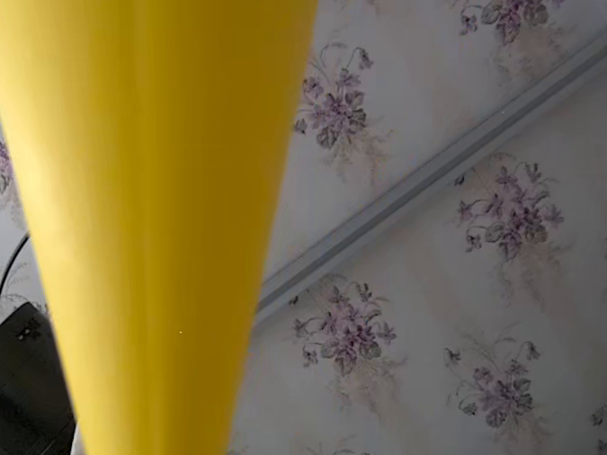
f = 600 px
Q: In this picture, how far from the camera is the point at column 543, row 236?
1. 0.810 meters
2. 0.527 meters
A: 1
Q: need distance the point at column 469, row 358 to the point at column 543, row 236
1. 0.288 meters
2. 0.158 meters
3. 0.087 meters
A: 2
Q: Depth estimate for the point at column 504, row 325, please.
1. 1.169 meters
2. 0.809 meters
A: 2
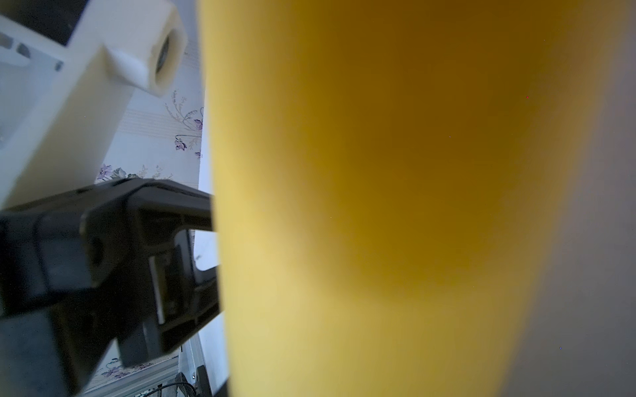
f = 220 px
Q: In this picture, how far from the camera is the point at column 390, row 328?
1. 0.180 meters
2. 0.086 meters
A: 2
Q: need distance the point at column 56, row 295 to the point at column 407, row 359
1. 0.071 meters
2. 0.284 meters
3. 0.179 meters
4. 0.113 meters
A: 4
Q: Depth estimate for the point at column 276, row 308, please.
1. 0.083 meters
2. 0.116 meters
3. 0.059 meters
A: 1
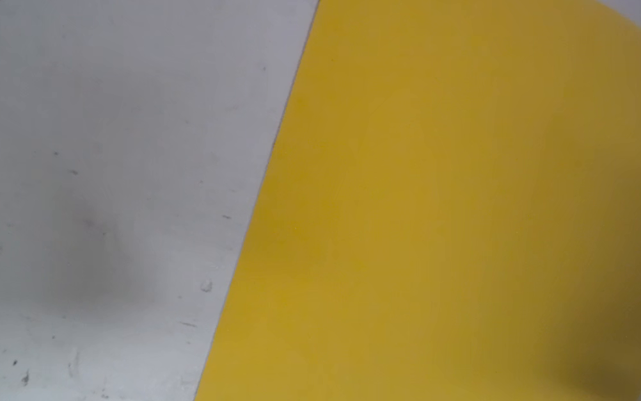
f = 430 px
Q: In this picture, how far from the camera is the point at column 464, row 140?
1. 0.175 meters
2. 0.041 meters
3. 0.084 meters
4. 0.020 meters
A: 1
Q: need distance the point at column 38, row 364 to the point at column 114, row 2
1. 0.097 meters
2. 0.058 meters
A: 1
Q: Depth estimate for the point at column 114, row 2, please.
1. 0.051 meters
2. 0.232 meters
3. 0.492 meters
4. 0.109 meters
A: 4
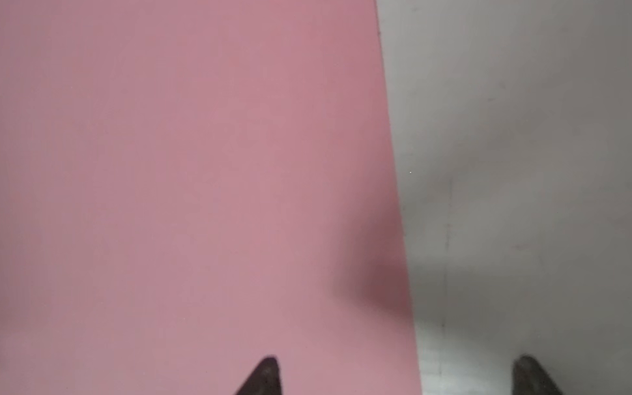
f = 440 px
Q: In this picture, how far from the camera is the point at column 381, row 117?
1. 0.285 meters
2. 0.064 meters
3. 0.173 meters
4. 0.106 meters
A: 4
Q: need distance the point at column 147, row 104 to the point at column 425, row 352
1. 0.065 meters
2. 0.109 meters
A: 2
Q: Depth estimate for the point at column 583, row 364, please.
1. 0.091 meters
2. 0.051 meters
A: 1
